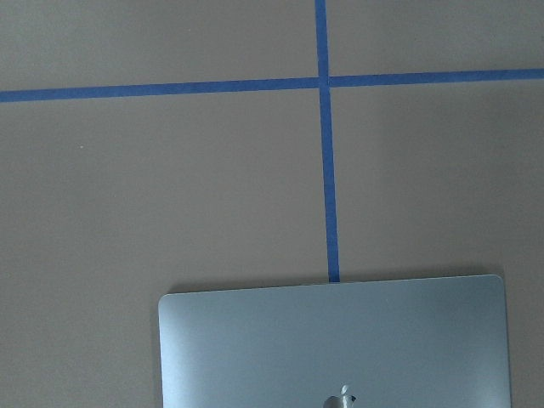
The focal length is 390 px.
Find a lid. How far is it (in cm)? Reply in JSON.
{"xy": [340, 341], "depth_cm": 34.3}
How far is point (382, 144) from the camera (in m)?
0.36
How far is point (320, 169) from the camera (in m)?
0.36
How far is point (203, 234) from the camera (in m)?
0.35
